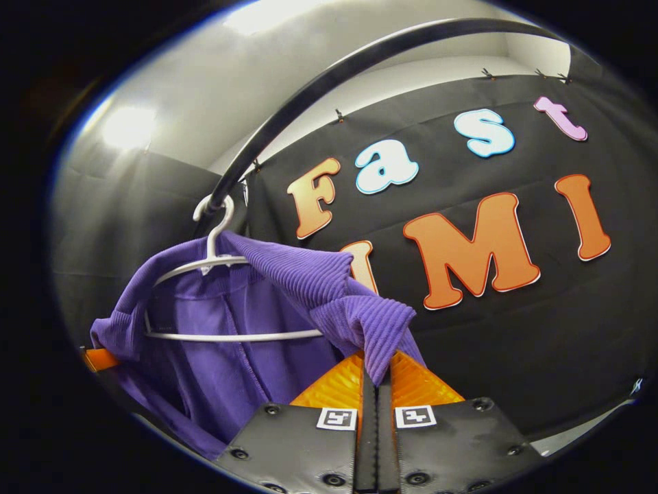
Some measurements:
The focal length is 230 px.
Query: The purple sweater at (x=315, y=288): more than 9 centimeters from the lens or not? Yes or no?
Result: Yes
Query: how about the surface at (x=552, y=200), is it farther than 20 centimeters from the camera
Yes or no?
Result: Yes
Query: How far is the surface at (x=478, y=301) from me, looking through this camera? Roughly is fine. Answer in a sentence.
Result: The depth is 52 centimeters.
